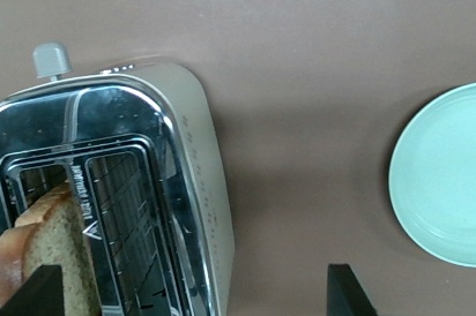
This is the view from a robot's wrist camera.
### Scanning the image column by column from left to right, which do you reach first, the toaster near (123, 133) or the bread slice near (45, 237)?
The bread slice.

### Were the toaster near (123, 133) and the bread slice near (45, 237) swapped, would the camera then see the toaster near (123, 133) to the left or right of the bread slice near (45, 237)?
Left.

